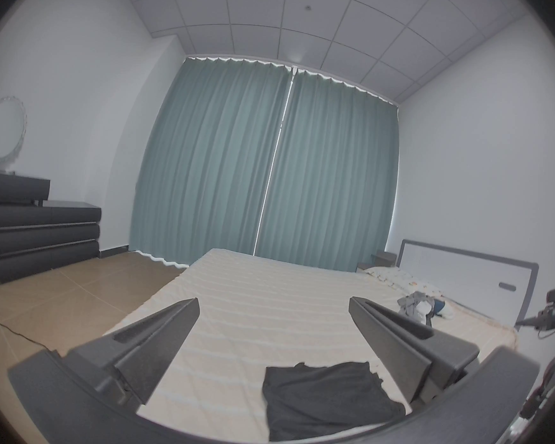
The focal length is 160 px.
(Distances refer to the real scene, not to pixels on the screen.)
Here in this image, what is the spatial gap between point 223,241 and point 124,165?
146.4 cm

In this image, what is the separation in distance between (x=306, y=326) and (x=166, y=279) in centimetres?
144.2

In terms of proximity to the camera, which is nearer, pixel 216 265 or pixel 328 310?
pixel 328 310

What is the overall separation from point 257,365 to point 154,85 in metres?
2.721

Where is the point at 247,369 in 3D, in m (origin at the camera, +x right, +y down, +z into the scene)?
(-0.073, 0.373, 0.329)

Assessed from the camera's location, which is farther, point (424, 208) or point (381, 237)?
point (381, 237)

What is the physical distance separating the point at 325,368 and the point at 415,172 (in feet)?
7.306

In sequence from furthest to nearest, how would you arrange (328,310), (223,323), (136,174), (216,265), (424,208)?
1. (136,174)
2. (424,208)
3. (216,265)
4. (328,310)
5. (223,323)

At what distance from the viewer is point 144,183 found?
65.07 inches

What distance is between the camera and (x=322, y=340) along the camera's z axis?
50.2 cm

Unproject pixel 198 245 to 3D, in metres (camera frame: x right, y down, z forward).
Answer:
(-0.897, 0.268, 1.761)

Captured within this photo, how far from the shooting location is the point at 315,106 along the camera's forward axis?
1.816 m

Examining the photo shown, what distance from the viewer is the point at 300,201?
6.106 feet

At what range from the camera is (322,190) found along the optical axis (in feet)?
6.152

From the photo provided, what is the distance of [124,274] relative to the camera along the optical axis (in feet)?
3.616

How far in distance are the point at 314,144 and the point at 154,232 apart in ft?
7.165

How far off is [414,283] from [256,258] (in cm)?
137.5

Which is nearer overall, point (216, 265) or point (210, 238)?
point (216, 265)

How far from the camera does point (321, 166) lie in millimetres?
1854

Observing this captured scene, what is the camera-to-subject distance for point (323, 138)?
1.840 metres

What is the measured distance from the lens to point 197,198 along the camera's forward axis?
5.696 ft

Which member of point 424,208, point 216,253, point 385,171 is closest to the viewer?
point 216,253

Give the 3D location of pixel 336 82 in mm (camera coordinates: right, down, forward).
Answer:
(851, -1968, 1832)
